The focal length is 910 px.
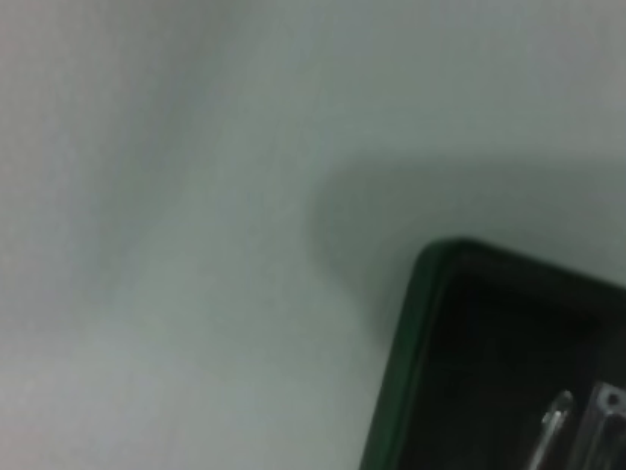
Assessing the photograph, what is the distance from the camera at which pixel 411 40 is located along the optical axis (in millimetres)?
255

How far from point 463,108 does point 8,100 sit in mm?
120

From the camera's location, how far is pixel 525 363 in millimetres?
245

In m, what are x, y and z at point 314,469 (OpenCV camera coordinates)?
(0.000, 0.062, 0.242)

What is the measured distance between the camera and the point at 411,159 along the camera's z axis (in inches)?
10.00

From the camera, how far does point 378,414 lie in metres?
0.244

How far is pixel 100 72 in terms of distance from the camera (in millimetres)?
230

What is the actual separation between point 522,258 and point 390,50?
67 mm

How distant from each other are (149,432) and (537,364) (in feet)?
0.341

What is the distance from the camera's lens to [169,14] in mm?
235

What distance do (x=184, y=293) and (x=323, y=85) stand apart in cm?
6.7

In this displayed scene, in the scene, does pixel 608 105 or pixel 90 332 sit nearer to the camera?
pixel 90 332

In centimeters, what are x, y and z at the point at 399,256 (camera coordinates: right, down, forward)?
(2.4, 0.6, 25.2)

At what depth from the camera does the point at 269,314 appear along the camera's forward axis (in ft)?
0.788

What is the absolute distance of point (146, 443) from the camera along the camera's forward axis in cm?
23.0

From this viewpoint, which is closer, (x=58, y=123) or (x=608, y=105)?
(x=58, y=123)

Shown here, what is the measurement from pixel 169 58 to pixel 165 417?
90 mm

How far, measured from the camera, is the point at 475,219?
25.9 centimetres

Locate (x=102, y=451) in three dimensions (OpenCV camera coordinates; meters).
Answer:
(-0.052, 0.053, 0.226)

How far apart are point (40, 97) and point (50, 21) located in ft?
0.061

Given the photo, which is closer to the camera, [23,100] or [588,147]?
[23,100]
